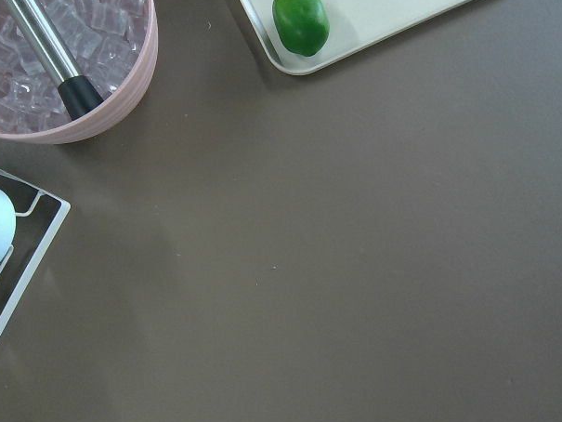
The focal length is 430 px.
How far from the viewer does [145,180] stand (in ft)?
1.349

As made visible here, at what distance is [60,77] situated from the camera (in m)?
0.336

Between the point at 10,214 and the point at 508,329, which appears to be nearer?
the point at 10,214

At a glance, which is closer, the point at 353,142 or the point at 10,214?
the point at 10,214

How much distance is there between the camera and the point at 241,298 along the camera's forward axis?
391 millimetres

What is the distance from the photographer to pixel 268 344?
384 mm

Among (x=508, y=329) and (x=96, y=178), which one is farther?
(x=96, y=178)

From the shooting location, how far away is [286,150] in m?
0.411

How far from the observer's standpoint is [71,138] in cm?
35.5

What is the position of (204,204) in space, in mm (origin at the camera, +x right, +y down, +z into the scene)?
(-71, -6, 406)

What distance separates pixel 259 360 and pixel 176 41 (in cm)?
31.7

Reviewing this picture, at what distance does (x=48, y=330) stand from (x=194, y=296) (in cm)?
13.6

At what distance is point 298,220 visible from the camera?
1.314 feet

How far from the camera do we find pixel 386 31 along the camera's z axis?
422mm

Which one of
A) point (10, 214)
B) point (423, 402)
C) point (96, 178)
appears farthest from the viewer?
point (96, 178)

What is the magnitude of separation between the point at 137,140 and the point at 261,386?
0.255m

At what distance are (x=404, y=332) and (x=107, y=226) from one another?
289mm

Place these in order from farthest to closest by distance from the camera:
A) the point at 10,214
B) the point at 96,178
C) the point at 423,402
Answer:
the point at 96,178 > the point at 423,402 > the point at 10,214

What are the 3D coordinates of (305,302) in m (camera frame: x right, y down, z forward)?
(0.022, 0.083, 0.389)

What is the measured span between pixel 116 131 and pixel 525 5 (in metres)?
0.421

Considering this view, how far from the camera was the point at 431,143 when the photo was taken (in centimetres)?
40.7

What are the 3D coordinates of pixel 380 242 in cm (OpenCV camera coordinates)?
(9.1, 2.9, 39.5)

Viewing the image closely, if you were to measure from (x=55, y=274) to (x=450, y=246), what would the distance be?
36.3 centimetres
